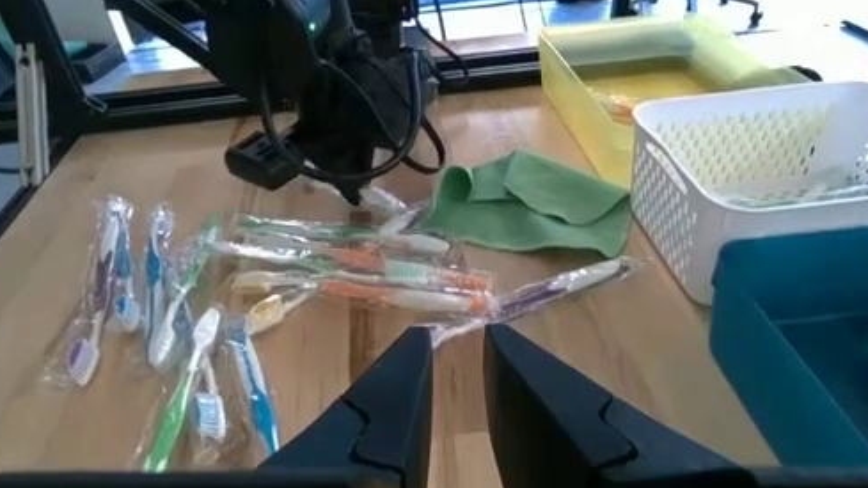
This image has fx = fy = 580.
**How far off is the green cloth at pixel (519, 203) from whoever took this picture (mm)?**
477 millimeters

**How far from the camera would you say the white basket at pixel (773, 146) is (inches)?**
17.9 inches

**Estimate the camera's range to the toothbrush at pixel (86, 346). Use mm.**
383 millimeters

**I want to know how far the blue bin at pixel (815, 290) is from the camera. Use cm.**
34.9 centimeters

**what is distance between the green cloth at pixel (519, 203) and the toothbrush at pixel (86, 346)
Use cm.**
33.8 centimeters

